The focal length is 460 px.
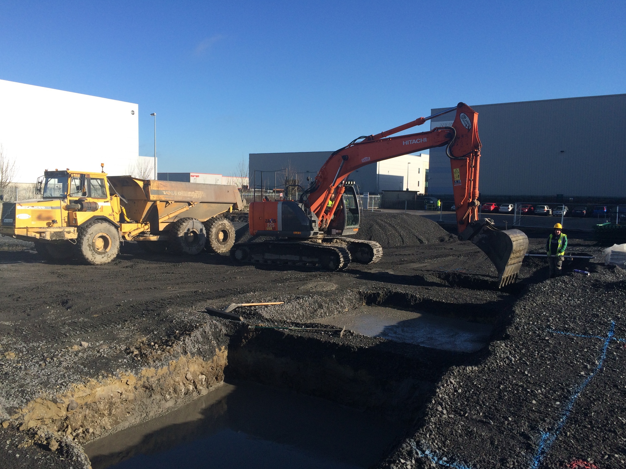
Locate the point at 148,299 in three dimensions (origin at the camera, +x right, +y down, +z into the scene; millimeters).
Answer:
(-3426, 1351, 9598)

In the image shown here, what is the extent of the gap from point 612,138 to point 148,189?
143 ft

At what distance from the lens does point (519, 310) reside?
794cm

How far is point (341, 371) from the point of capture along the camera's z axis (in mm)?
6706

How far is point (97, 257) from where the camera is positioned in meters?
13.4

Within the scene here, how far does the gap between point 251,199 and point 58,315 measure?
21403mm

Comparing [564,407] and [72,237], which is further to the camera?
[72,237]

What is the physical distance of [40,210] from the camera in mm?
12667

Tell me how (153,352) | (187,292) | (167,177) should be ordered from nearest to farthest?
(153,352) < (187,292) < (167,177)

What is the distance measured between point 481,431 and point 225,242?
13.5 m

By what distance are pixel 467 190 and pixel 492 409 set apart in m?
7.40

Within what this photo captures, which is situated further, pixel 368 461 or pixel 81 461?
pixel 368 461

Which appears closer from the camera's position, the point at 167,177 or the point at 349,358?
the point at 349,358

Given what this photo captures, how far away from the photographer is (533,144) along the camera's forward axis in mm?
45471

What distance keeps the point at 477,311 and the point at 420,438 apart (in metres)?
5.99

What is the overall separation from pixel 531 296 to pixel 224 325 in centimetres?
583

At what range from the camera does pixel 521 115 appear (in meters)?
45.8

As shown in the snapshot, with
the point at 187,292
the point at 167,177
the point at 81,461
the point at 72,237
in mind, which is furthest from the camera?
the point at 167,177

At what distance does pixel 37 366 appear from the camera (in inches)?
226

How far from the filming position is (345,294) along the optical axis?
10264 millimetres

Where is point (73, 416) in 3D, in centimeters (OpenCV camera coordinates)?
(-277, 211, 532)

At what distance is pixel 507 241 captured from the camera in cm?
1023

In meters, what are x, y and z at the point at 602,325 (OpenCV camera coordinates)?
(4.55, 1.43, 7.20)
